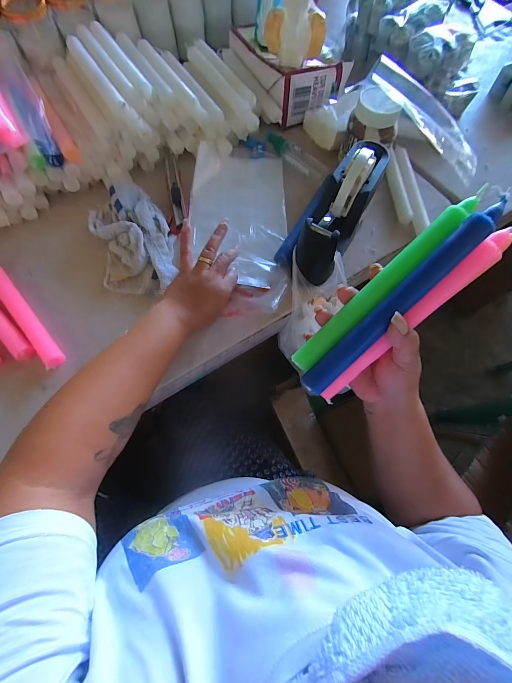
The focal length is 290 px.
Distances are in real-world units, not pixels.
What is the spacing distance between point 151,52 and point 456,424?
1.384 metres

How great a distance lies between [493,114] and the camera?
0.630 metres

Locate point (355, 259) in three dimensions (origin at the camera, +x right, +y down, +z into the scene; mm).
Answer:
(157, -129, 462)

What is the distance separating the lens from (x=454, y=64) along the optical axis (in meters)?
0.536

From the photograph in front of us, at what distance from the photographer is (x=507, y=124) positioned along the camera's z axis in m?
0.608

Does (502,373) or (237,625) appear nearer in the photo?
(237,625)

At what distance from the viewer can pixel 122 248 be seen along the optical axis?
435 millimetres

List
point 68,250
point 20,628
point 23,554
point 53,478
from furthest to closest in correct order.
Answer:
point 68,250, point 53,478, point 23,554, point 20,628

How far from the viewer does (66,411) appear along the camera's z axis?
0.255 metres

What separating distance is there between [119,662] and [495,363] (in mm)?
1466

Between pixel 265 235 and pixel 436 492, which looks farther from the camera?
pixel 265 235

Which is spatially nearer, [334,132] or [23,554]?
[23,554]

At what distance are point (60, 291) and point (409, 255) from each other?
0.457 meters

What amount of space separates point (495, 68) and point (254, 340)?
0.848m

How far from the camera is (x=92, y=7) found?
1.717 ft

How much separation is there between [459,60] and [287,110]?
0.324 m

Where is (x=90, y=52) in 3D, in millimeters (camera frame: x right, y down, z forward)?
(-260, -455, 463)

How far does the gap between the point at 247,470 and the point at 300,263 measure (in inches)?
12.78

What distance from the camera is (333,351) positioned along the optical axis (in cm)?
26.7

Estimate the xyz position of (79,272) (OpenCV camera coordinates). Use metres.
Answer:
(-0.267, -0.104, 0.444)

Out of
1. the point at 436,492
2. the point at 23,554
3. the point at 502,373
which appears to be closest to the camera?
the point at 23,554

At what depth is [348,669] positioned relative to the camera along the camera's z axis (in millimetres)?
115

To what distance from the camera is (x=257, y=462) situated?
1.528ft
